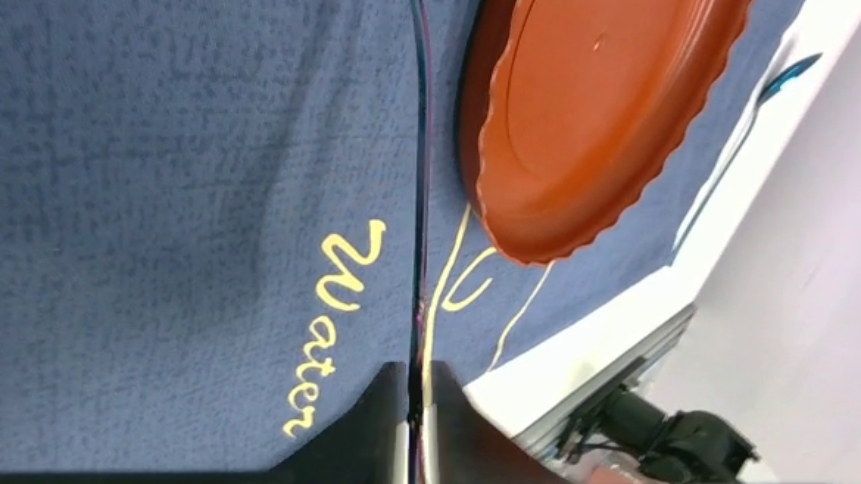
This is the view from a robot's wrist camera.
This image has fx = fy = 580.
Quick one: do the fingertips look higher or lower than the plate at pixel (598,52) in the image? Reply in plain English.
In the image, the fingertips appear lower than the plate at pixel (598,52).
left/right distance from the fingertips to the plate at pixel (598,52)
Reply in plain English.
In the left-right direction, the plate at pixel (598,52) is displaced from the claw by 7.0 cm right.
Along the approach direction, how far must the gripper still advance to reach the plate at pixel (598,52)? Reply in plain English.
The forward distance from the fingertips along the approach axis to the plate at pixel (598,52) is 13.3 cm.
